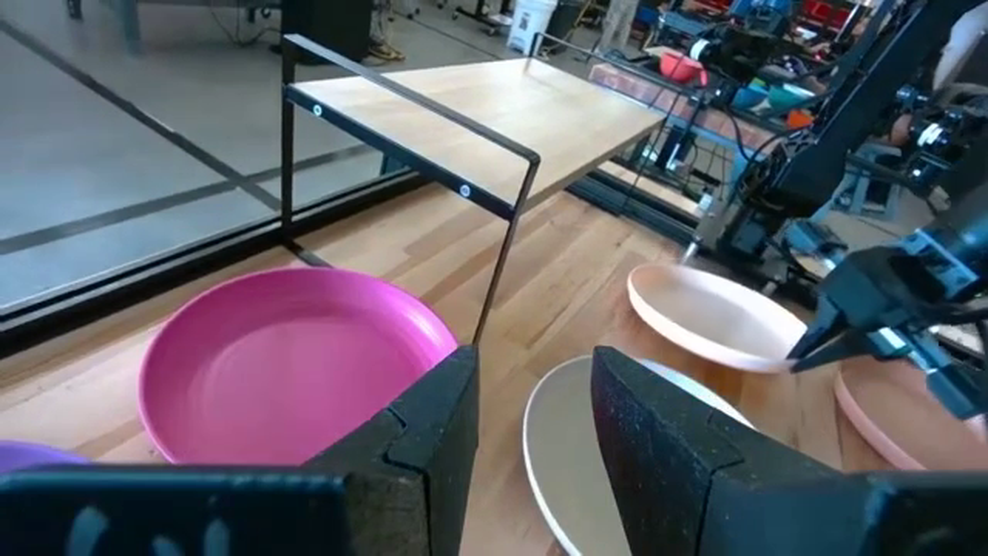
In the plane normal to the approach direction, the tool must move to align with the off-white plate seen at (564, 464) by 35 mm right and 177 mm down.
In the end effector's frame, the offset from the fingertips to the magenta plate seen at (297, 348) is 153 mm left, 110 mm down and 221 mm forward.
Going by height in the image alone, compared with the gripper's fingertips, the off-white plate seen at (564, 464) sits lower.
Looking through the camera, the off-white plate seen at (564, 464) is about 341 mm away.
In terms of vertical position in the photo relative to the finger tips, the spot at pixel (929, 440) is further down.
